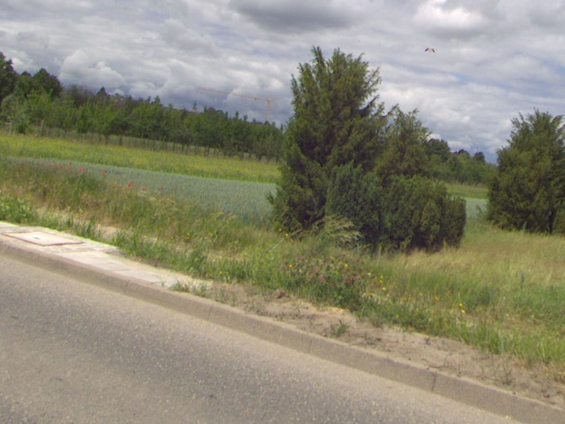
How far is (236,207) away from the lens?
21.0 m

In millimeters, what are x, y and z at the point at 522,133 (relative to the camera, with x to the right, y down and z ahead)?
(11098, -3479, 30669)

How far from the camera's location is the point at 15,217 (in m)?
9.17

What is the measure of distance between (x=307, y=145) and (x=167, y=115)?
6286 centimetres

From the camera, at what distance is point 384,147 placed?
1968 cm

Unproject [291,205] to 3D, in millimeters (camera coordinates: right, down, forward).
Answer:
(298, -206, 18889)

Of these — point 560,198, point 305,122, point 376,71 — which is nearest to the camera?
point 305,122

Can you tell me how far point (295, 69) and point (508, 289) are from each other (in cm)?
855

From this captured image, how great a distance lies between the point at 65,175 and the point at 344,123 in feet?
27.7

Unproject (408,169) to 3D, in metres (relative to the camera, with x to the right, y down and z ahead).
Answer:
(4.11, -1.32, 21.86)

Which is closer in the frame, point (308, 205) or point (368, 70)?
point (308, 205)

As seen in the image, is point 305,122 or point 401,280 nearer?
point 401,280

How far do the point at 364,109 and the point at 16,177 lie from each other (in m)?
10.5

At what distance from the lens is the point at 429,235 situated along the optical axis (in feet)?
61.2

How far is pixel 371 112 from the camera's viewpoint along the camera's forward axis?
1978 centimetres

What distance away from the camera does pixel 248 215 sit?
20814 mm

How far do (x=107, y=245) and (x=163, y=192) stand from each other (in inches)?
496

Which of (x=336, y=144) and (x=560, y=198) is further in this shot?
(x=560, y=198)

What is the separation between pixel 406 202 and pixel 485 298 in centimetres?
635

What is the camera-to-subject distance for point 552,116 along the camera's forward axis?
31627 mm

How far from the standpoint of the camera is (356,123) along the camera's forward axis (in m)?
18.5

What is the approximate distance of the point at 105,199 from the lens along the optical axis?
1897cm

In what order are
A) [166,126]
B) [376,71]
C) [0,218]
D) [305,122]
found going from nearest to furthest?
[0,218] → [305,122] → [376,71] → [166,126]
